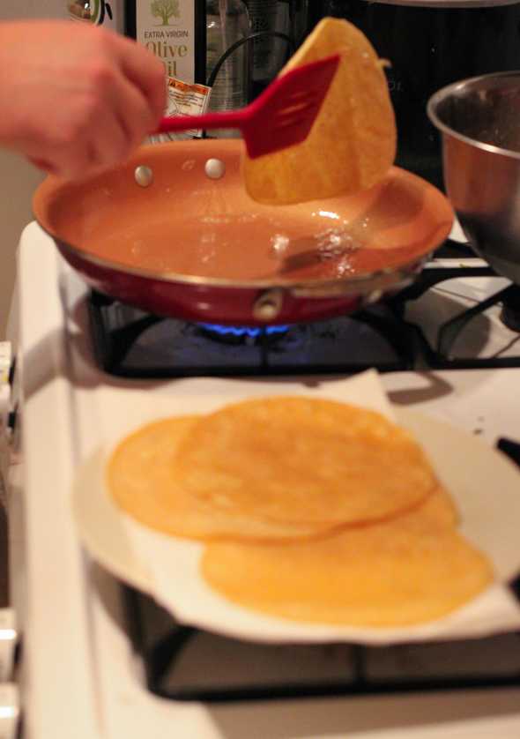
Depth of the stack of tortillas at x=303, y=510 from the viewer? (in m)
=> 0.772 metres
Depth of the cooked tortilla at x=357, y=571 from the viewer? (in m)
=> 0.743 metres
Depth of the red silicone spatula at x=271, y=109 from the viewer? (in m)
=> 0.992 metres
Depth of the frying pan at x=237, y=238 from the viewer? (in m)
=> 1.078 metres
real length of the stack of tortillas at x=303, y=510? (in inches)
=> 8.1 inches
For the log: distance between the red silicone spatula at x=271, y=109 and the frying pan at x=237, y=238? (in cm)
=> 11.9 centimetres
